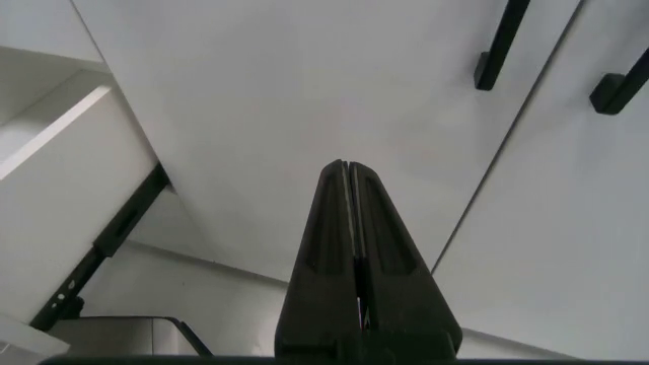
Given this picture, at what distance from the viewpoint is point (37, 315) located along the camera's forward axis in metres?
0.365
